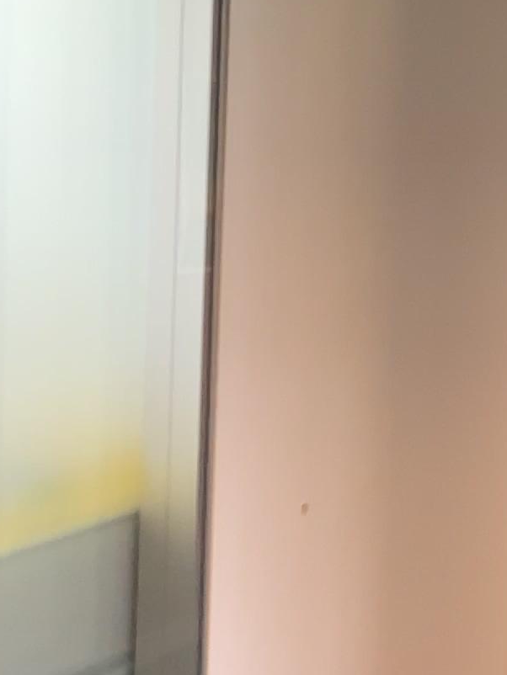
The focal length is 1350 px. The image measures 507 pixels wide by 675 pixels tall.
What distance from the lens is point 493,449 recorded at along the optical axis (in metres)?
2.44

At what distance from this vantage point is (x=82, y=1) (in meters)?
1.51

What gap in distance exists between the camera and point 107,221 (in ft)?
5.26

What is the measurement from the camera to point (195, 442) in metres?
1.62

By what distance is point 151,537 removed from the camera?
5.44ft

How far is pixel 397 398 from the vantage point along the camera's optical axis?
81.4 inches

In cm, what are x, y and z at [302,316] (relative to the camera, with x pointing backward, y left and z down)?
(-180, -7, -3)

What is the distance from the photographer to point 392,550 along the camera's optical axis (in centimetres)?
210

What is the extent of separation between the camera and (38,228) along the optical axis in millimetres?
1478

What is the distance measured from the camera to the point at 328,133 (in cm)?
181
